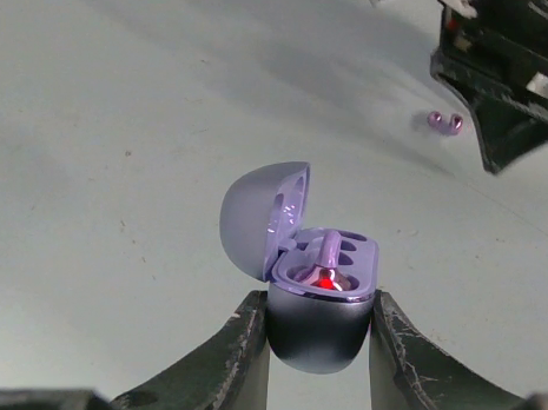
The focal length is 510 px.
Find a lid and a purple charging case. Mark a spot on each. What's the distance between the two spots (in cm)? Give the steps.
Lid: at (262, 212), depth ≈ 12.8 cm
Purple charging case: at (317, 318), depth ≈ 12.2 cm
Offset in the image plane ≈ 2.9 cm
Depth offset = 12.8 − 12.2 = 0.6 cm
Straight-line distance = √(offset in the image plane² + depth offset²) = √(2.9² + 0.6²) = 3.0 cm
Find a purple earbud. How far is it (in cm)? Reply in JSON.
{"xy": [446, 127], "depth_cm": 43.8}
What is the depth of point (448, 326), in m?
0.371
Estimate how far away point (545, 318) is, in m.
0.388
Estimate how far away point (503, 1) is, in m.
0.304
